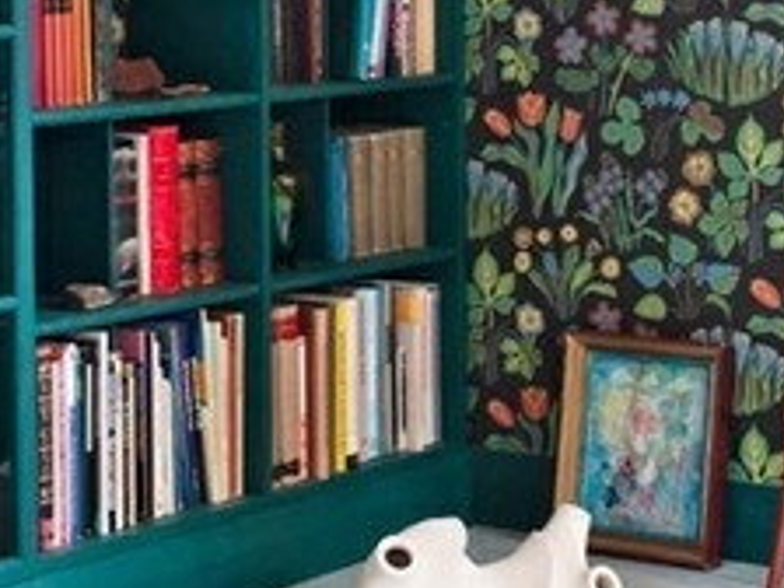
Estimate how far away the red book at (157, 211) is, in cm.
503.5
